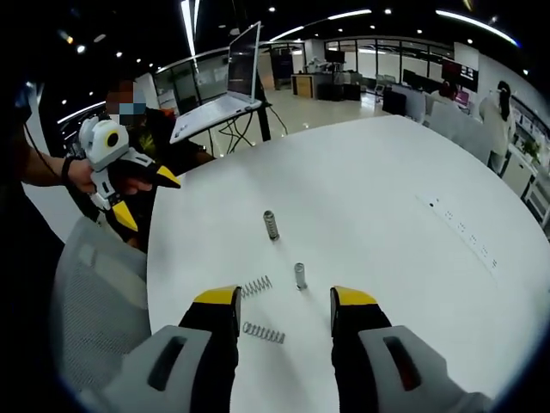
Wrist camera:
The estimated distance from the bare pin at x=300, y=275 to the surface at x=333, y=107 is 4.135 metres.
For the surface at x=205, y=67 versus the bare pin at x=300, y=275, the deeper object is the surface at x=205, y=67.
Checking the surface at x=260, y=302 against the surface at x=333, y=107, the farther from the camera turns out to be the surface at x=333, y=107.
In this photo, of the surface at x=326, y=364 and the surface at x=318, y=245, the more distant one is the surface at x=318, y=245.
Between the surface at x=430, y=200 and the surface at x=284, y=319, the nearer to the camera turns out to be the surface at x=284, y=319.
